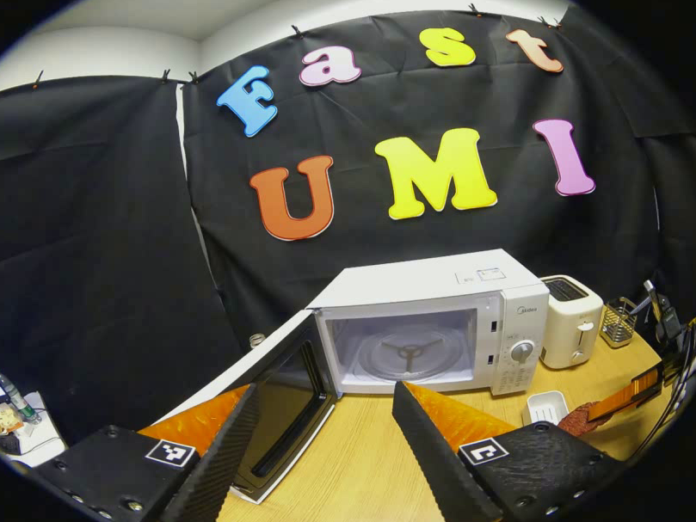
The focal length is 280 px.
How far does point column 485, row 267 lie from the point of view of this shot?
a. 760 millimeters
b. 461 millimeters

b

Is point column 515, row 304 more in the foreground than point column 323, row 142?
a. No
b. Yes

b

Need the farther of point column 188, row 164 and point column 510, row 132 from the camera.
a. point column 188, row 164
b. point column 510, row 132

a

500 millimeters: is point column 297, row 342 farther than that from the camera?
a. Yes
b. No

b

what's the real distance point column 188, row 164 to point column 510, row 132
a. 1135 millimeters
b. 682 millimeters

a

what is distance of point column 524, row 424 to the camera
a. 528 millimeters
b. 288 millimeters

b

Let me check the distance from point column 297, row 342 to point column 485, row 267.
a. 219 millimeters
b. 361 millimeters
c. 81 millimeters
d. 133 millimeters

b

